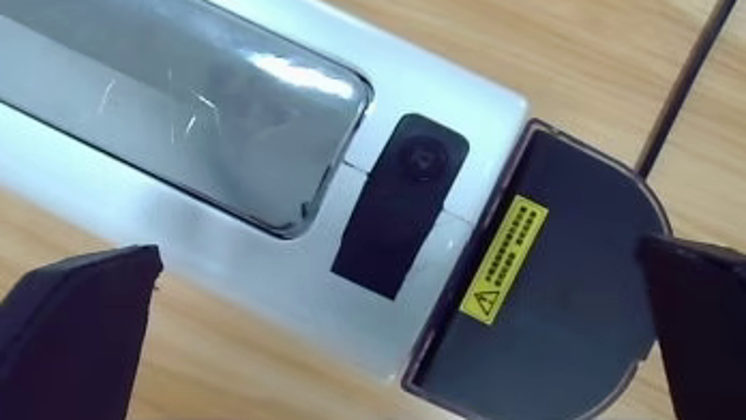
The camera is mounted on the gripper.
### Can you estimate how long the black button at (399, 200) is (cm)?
4.8 centimeters

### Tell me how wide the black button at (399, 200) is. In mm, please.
20 millimeters

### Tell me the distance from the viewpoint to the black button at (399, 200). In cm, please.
16.8 centimeters

